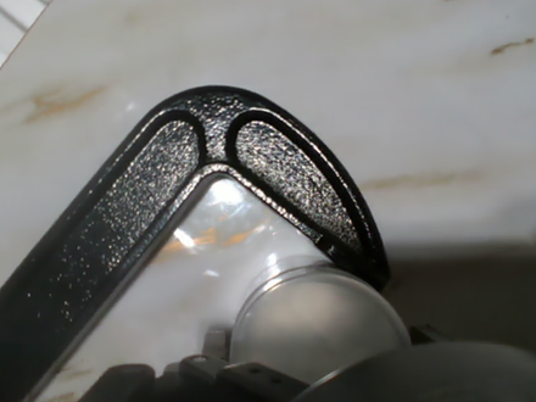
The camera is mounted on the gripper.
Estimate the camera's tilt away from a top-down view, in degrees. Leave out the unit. 3
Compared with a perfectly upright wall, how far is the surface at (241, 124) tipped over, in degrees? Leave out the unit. 86
